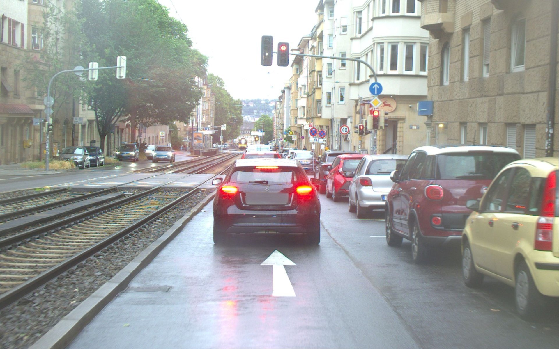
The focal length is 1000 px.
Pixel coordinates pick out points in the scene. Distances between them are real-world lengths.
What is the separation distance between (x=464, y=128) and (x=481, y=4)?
4458mm

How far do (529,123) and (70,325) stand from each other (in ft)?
64.1

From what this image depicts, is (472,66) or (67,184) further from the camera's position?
(67,184)

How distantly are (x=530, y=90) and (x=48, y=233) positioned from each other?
13650 millimetres

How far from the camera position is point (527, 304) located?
923 centimetres

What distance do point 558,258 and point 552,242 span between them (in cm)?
15

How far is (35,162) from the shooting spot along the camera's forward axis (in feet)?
194

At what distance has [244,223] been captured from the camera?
1569 centimetres

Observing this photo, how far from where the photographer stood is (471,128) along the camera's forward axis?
34.0 metres

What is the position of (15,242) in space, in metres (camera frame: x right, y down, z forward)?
(-4.13, 1.13, 15.69)

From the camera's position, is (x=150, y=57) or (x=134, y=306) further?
(x=150, y=57)

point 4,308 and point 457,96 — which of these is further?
point 457,96

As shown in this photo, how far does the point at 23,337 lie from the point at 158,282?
3771mm

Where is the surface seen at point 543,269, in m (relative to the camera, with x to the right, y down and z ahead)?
(2.38, 0.87, 8.95)

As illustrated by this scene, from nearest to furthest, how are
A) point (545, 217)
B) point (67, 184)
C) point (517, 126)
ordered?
point (545, 217) < point (517, 126) < point (67, 184)

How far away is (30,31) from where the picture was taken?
220 ft

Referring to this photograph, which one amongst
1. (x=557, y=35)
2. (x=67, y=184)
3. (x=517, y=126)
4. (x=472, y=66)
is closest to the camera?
(x=557, y=35)

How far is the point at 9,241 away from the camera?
1519 cm

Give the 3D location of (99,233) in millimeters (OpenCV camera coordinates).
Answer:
(-3492, 1217, 19538)

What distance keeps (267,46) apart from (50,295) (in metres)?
33.3

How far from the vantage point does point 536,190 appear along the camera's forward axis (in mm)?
8960

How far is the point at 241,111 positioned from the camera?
51.3 ft

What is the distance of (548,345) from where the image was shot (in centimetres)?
827
